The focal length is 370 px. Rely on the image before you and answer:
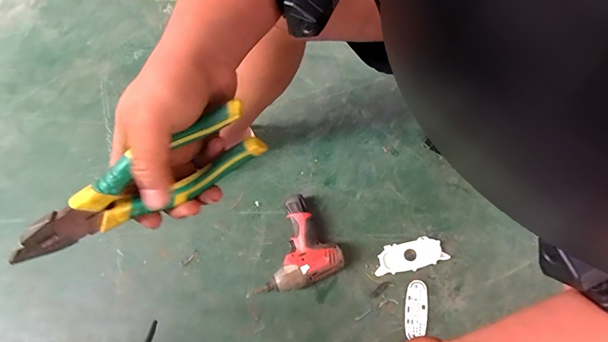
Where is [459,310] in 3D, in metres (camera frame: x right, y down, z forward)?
(0.306, 0.275, 0.727)

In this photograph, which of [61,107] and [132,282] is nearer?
[132,282]

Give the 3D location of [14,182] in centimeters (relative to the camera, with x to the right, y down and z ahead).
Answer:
(-65.2, 2.7, 82.9)

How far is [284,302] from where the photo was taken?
0.732 meters

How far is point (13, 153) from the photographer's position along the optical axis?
84.1cm

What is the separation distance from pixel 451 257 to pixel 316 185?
317mm

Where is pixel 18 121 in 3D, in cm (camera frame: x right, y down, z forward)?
(-66.5, -11.5, 85.7)

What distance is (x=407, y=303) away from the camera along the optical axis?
0.729 meters

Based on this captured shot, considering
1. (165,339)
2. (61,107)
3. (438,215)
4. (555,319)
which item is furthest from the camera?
(61,107)

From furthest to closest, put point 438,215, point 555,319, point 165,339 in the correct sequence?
point 438,215
point 165,339
point 555,319

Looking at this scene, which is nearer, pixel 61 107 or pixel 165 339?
pixel 165 339

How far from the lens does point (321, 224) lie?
0.782 meters

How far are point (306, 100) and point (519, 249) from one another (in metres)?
0.567

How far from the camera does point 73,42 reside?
3.132ft

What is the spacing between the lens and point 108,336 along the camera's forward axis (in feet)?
2.361

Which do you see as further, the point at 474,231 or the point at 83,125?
the point at 83,125

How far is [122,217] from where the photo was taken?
27.8 centimetres

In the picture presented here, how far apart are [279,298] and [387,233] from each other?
0.853ft

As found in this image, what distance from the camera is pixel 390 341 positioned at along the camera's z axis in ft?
2.337

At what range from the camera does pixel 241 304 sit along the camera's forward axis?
2.390 ft

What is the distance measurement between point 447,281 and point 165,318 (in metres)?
0.569

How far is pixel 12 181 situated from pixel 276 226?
60.5 cm

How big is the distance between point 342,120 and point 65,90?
0.675 metres
